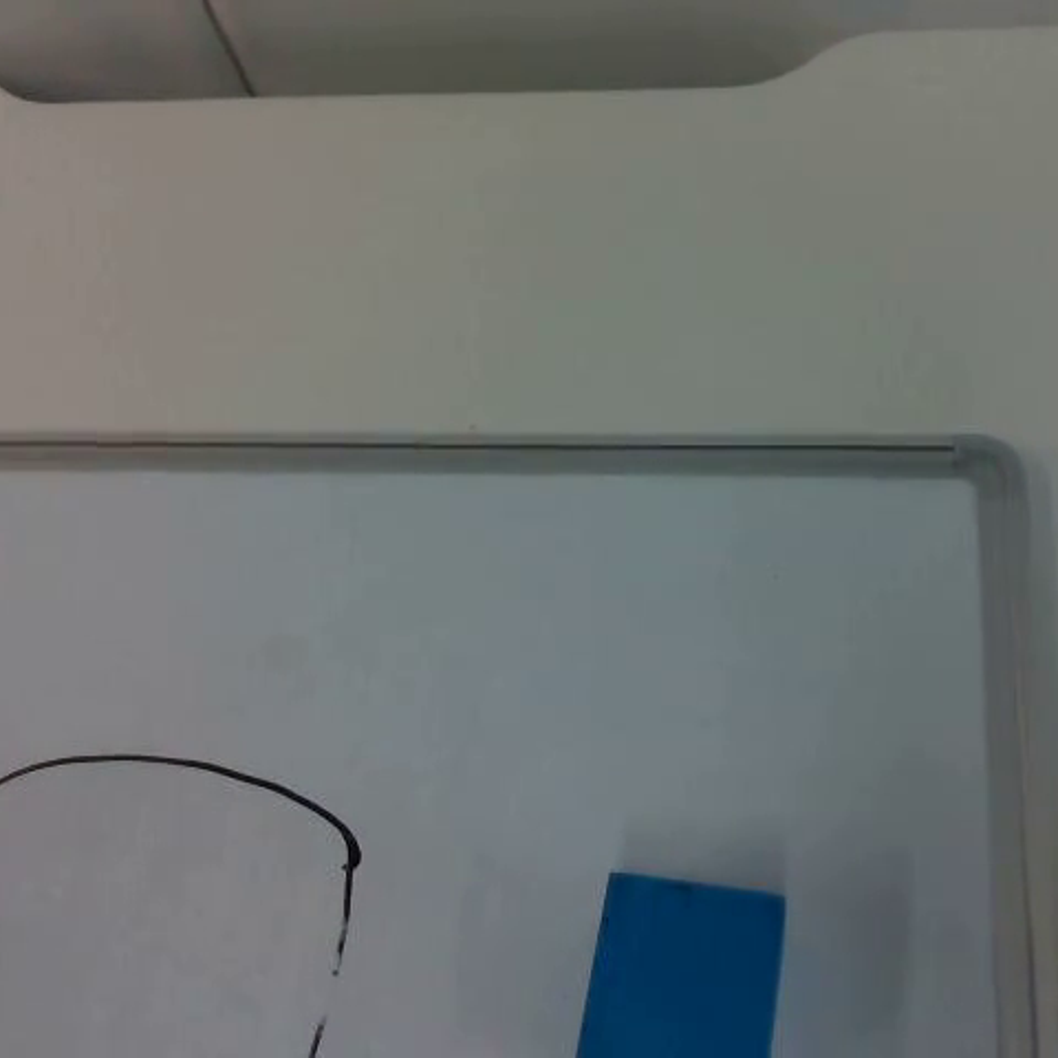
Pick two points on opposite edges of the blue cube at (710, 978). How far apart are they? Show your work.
Physical size ≈ 4.9 cm
Edges: (593, 963), (779, 987)
Apparent size = √((779 − 593)² + (987 − 963)²) = 188 px
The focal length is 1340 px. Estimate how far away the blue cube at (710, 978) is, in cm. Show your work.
Distance = focal length × physical size ÷ apparent size = 1340 × 4.9 ÷ 188 = 34.9 cm
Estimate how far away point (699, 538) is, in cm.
47.6
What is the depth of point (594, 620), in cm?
46.5
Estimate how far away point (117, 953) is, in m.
0.430
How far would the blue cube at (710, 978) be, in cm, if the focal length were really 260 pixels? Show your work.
Distance = focal length × physical size ÷ apparent size = 260 × 4.9 ÷ 188 = 6.8 cm
